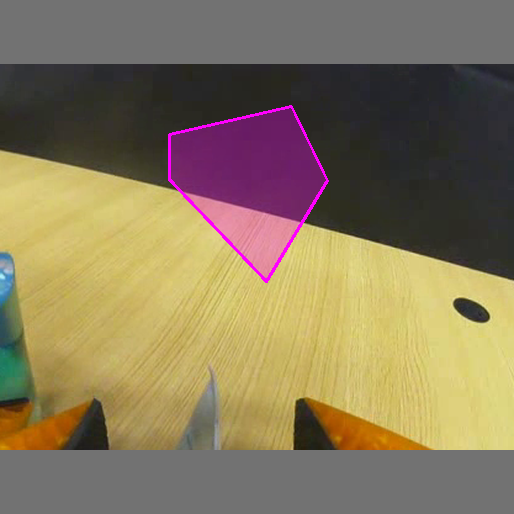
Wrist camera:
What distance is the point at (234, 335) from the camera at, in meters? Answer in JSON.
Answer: {"result_m": 0.338}
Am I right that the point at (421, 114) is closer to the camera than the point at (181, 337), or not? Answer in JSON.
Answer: {"result": false}
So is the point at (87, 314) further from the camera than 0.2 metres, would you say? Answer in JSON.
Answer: {"result": true}
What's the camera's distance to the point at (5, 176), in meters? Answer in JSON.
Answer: {"result_m": 0.542}
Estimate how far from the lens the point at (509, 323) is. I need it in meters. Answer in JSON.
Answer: {"result_m": 0.437}
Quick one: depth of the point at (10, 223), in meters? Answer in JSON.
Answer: {"result_m": 0.422}
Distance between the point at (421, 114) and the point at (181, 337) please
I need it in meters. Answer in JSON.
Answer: {"result_m": 0.408}
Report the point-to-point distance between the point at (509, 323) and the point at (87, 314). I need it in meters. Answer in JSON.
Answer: {"result_m": 0.497}
